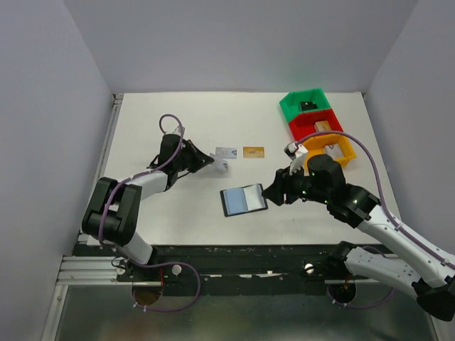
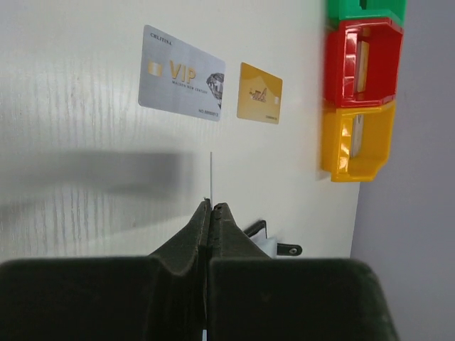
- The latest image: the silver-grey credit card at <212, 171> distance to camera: 0.257 m
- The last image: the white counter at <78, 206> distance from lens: 0.165 m
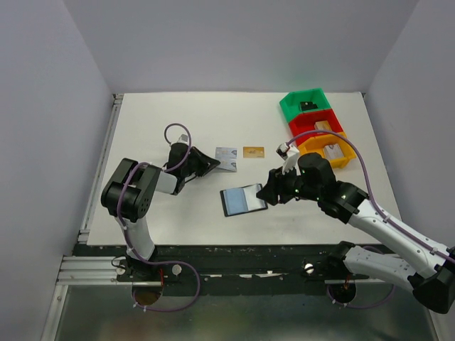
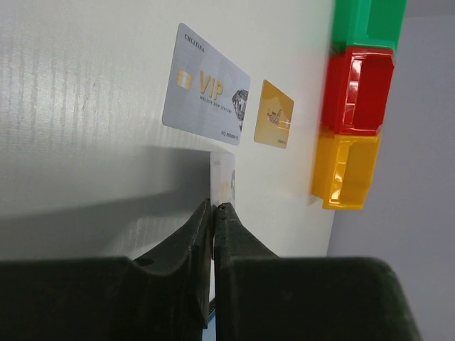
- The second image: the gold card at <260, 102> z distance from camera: 0.303 m
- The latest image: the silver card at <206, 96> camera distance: 0.172 m
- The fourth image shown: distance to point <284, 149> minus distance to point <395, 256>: -0.388 m
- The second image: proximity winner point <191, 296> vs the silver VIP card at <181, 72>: Point <191, 296>
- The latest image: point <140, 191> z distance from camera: 0.139 m
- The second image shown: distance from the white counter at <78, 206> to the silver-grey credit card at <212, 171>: 0.120 m
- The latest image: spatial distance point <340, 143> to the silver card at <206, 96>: 0.300 m
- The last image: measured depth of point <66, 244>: 0.111 m
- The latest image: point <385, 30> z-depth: 0.486 m
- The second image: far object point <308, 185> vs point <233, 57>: Point <308, 185>
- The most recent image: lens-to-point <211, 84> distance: 0.174 m
